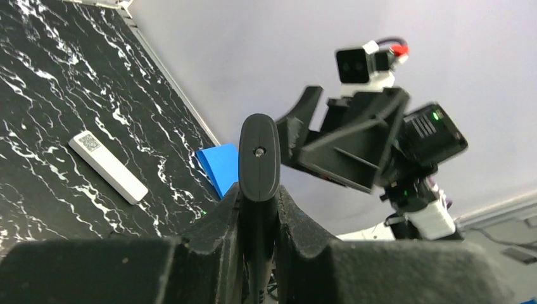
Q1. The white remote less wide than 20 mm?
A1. No

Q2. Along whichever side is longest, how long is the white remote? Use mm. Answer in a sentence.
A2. At its longest, the white remote measures roughly 150 mm.

